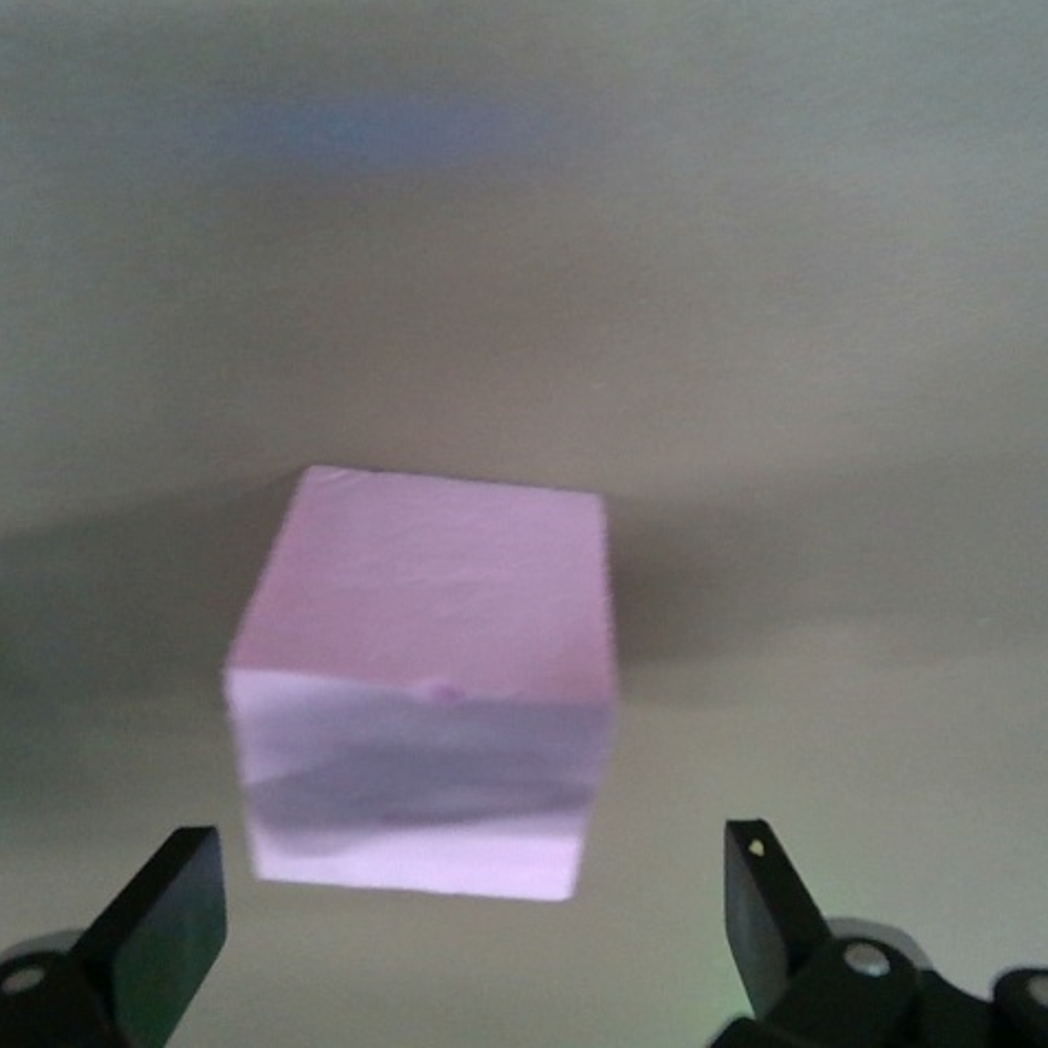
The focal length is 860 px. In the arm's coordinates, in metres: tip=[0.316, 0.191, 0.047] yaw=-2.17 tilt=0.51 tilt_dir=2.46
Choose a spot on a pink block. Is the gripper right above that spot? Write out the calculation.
Pink block: at (422, 674)
Going straight down, the gripper lands at: (476, 832)
Offset right in the picture ≈ -0.007 m
Offset up in the picture ≈ 0.044 m
Picture right, in the arm's axes = (cos(yaw), sin(yaw)) = (cos(-2.17), sin(-2.17)) = (-0.564, -0.826)
Picture up, in the arm's axes = (-sin(yaw), cos(yaw)) = (0.826, -0.564)
Move = offset right · picture right + offset up · picture up = -0.007 · (-0.564, -0.826) + 0.044 · (0.826, -0.564) = (0.040, -0.019) m
Target = tip + move = (0.316, 0.191) + (0.040, -0.019) = (0.356, 0.172) m
Length of the move = √(0.040² + (-0.019)²) = 0.044 m
Lined up (within 0.02 m)? 0.044 ≥ 0.02, so no
